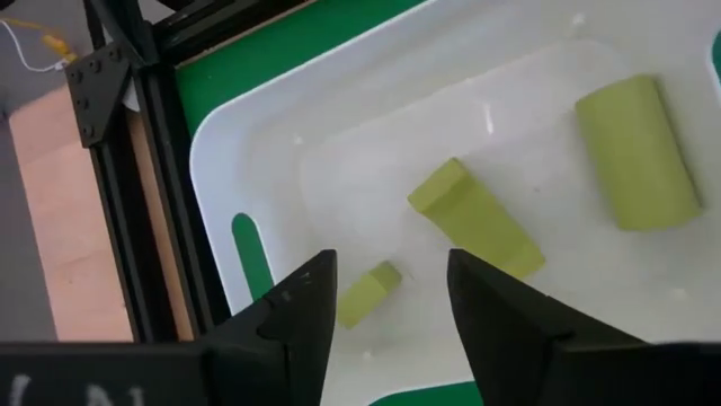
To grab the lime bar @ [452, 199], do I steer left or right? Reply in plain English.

To center on the lime bar @ [452, 199], the arm must translate right.

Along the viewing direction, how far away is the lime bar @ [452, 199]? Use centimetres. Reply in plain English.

From where the picture was taken, the lime bar @ [452, 199] is about 17.4 centimetres away.

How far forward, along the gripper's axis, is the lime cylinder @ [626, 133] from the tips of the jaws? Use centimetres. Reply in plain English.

The gripper's remaining advance to be level with the lime cylinder @ [626, 133] is 5.3 centimetres.

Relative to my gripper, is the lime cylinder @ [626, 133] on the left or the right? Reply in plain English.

Relative to my fingers, the lime cylinder @ [626, 133] is on my right.

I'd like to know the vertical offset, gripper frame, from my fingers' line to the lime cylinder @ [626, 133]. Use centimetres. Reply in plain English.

The gripper's vertical error to the lime cylinder @ [626, 133], expressed in its own frame, is 3.3 centimetres up.

